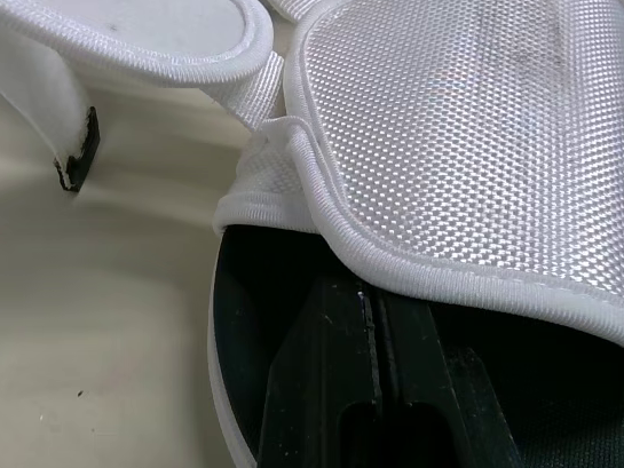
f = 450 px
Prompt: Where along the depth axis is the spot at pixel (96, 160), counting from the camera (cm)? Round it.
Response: 15 cm

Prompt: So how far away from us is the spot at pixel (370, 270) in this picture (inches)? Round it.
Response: 3 in

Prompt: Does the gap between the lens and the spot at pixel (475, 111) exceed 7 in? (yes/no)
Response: no

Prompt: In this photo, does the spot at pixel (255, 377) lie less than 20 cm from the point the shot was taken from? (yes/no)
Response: yes

